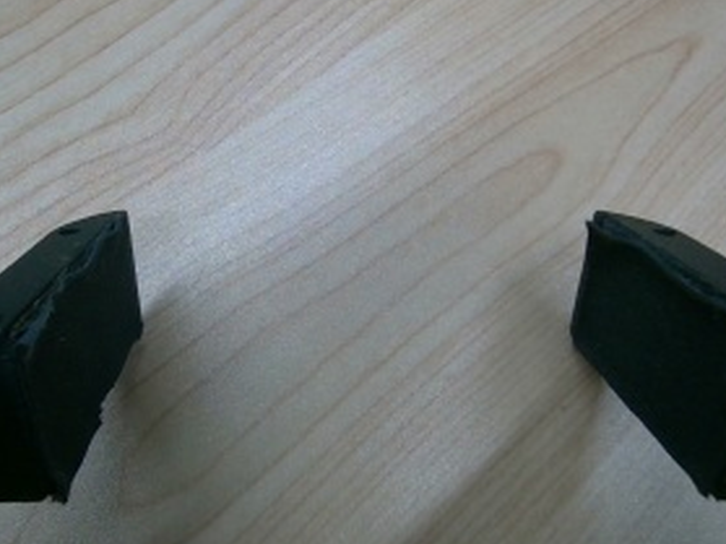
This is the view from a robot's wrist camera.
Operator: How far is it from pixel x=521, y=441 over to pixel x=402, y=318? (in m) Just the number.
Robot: 0.029
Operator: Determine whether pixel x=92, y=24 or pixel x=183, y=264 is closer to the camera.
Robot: pixel x=183, y=264
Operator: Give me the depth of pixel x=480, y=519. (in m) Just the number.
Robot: 0.092
